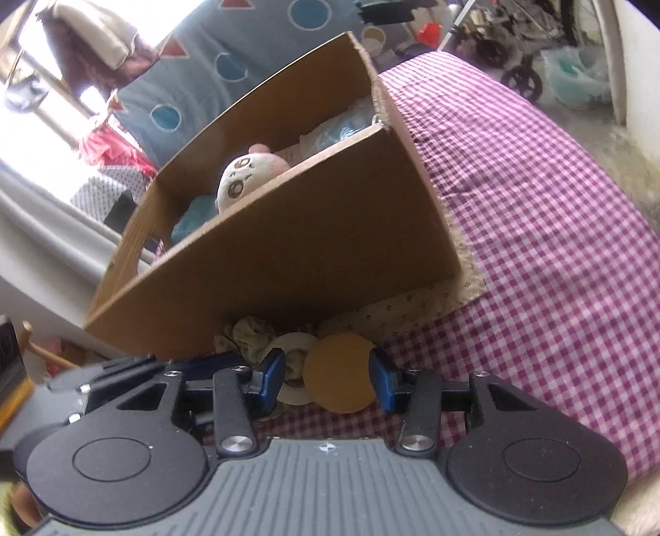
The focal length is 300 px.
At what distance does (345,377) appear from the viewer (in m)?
0.154

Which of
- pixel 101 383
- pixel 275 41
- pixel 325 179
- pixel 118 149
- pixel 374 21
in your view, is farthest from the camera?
pixel 118 149

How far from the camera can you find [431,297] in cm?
19.4

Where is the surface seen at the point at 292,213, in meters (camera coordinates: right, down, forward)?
(-0.017, -0.032, 0.146)

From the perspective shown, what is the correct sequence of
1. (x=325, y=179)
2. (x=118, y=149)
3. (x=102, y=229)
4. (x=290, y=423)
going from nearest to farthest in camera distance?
(x=325, y=179)
(x=290, y=423)
(x=102, y=229)
(x=118, y=149)

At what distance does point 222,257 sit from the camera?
171mm

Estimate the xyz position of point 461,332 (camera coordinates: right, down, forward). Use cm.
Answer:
(8.0, 3.1, 17.1)

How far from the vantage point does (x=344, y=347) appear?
0.530ft

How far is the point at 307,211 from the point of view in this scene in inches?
5.71

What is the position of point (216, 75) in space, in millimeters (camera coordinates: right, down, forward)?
(-621, -1137, 1345)

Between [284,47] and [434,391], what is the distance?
1729mm

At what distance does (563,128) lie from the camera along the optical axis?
0.675 meters

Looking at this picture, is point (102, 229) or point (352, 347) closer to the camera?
point (352, 347)

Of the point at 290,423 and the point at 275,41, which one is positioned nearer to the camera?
the point at 290,423

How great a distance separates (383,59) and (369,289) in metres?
1.690

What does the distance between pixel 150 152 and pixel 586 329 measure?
2.235 m

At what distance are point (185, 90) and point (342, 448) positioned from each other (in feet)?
6.351

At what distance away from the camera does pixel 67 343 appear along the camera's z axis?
1021 mm

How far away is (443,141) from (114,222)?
151.3cm

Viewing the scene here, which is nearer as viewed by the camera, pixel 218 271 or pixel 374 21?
pixel 218 271

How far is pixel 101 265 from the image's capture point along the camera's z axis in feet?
3.215

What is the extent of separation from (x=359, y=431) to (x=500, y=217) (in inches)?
6.82

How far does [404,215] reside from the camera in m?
0.146
